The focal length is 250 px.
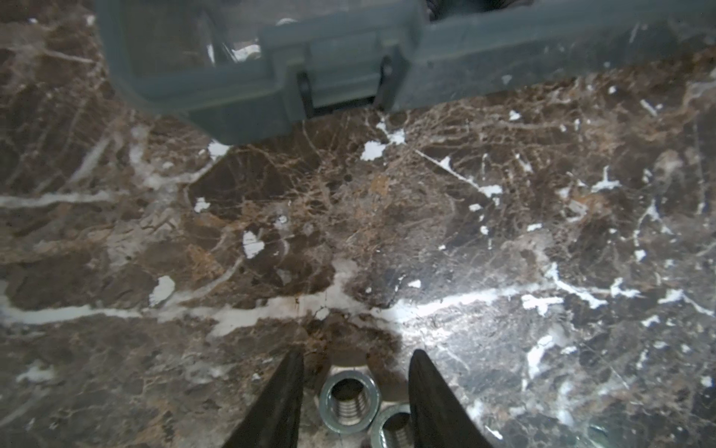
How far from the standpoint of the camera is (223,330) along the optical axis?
10.3 cm

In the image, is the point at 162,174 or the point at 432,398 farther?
the point at 162,174

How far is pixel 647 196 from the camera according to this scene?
121 mm

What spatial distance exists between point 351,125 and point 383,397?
106 millimetres

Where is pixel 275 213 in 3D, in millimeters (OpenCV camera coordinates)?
(-33, -4, 105)

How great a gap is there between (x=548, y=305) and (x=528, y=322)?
0.012m

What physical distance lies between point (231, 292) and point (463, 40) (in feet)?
0.368

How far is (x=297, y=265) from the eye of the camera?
106 millimetres

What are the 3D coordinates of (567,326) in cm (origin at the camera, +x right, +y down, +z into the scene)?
(9.9, 4.5, 11.7)

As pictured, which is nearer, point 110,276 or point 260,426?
point 260,426

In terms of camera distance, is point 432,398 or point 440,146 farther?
point 440,146

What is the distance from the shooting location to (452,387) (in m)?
0.112

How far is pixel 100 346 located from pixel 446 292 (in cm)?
14.3

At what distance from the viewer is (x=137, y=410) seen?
0.329ft

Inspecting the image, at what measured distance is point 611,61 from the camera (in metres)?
0.110

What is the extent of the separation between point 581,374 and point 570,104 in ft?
0.389

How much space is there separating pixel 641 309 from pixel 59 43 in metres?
0.276

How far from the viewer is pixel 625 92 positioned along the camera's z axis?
0.394ft

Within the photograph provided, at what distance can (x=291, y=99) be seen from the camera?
0.235ft

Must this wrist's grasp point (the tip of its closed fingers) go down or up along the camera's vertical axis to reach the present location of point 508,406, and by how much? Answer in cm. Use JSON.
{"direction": "down", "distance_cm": 2.7}

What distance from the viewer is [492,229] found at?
0.114 meters

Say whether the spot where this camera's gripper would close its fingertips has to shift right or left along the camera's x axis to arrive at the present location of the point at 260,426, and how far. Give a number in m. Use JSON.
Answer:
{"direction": "left", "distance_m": 0.022}

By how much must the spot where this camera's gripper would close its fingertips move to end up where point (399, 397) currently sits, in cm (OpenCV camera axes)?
(1.9, 1.4, 0.6)

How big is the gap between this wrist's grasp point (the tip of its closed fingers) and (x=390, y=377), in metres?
0.025

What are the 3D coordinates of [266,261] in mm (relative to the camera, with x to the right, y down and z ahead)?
(-37, 15, 105)
